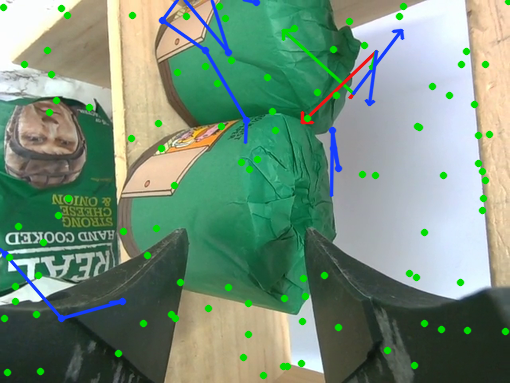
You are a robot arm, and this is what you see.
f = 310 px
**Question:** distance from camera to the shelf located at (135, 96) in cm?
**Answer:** 22.7 centimetres

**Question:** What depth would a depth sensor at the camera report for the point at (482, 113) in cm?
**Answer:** 10.3 centimetres

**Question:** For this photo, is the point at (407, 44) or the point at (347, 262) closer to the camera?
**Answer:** the point at (347, 262)

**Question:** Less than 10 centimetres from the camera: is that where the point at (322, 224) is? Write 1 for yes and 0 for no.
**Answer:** 0

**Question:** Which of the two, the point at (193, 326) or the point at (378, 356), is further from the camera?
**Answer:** the point at (193, 326)

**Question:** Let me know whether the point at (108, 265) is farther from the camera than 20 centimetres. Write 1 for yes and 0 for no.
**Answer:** 1

